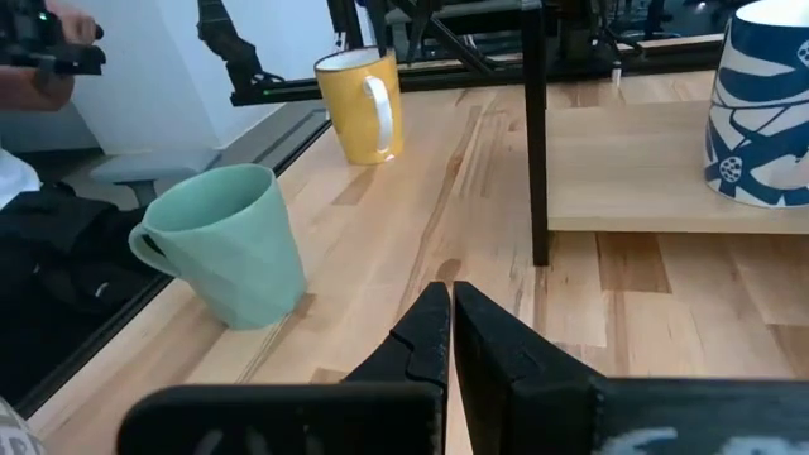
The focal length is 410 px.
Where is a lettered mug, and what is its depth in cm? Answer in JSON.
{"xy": [358, 76], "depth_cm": 42.5}
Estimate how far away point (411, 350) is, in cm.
6.8
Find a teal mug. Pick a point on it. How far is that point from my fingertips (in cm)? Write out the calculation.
Where the fingertips would meet: pixel (452, 299), depth ~ 10.9 cm
Teal mug: pixel (257, 273), depth ~ 27.9 cm
Forward = object depth - fingertip depth = 27.9 - 10.9 = 17.0 cm
Right of the fingertips ~ -11.6 cm
Down from the fingertips ~ 1.2 cm
Distance = sqrt(forward**2 + right**2 + down**2) = sqrt(17.0**2 + (-11.6)**2 + 1.2**2) = 20.6 cm
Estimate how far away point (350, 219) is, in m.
0.41
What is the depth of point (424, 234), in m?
0.37
